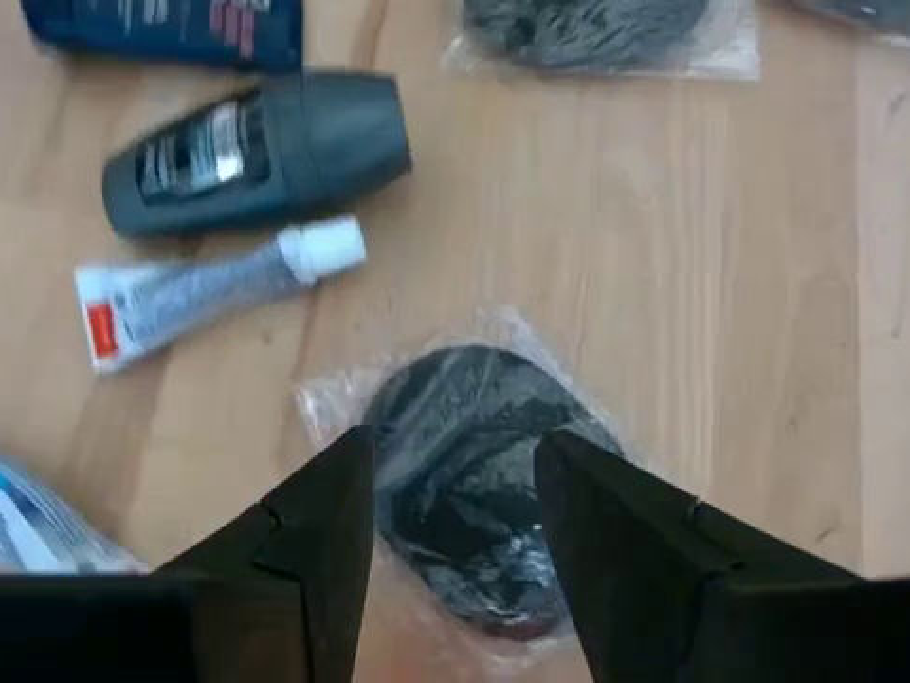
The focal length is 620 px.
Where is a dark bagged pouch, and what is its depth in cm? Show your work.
Position in the image: (471, 482)
Edges: (437, 594), (519, 356)
Size in the image = sqrt((519 - 437)^2 + (594 - 356)^2) = 252 px
Actual size: about 7.8 cm
Depth = focal length * actual size / size in the image = 620 * 7.8 / 252 = 19.2 cm
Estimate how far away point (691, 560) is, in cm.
6.1
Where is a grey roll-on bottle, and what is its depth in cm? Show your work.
Position in the image: (260, 148)
Edges: (103, 198), (403, 116)
Size in the image = sqrt((403 - 103)^2 + (198 - 116)^2) = 311 px
Actual size: about 10.4 cm
Depth = focal length * actual size / size in the image = 620 * 10.4 / 311 = 20.7 cm
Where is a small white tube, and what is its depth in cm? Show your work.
Position in the image: (211, 291)
Edges: (84, 322), (350, 270)
Size in the image = sqrt((350 - 84)^2 + (322 - 270)^2) = 271 px
Actual size: about 9.1 cm
Depth = focal length * actual size / size in the image = 620 * 9.1 / 271 = 20.8 cm
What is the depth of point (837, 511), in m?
0.194
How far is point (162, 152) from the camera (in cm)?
20.2
